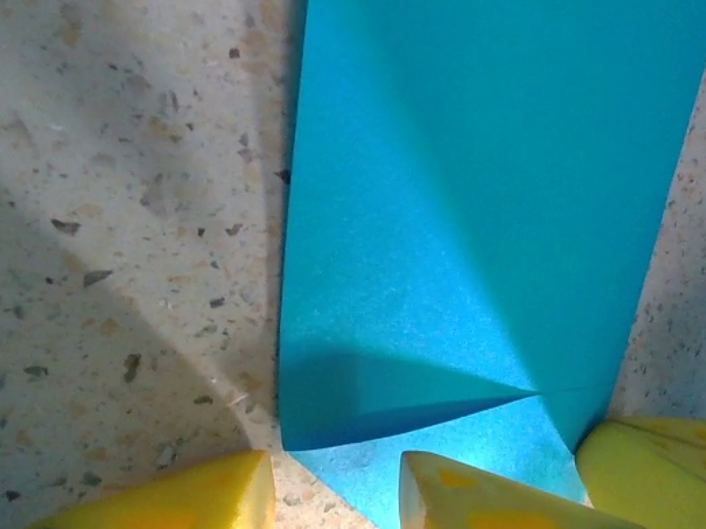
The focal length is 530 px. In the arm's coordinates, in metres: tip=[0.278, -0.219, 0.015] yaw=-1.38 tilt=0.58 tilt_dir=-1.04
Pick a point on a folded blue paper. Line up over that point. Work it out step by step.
Folded blue paper: pixel (489, 202)
Where the gripper would land: (316, 463)
Gap right in the picture: about 0.038 m
Gap up in the picture: about 0.045 m
Picture right, in the arm's axes = (cos(yaw), sin(yaw)) = (cos(-1.38), sin(-1.38)) = (0.190, -0.982)
Picture up, in the arm's axes = (-sin(yaw), cos(yaw)) = (0.982, 0.190)
Move = gap right * picture right + gap up * picture up = 0.038 * (0.190, -0.982) + 0.045 * (0.982, 0.190) = (0.051, -0.029) m
New position = tip + move = (0.278, -0.219) + (0.051, -0.029) = (0.329, -0.248) m
Length of the move = sqrt(0.051^2 + (-0.029)^2) = 0.059 m
Lined up before the move (within 0.02 m)? 0.059 >= 0.02, so no
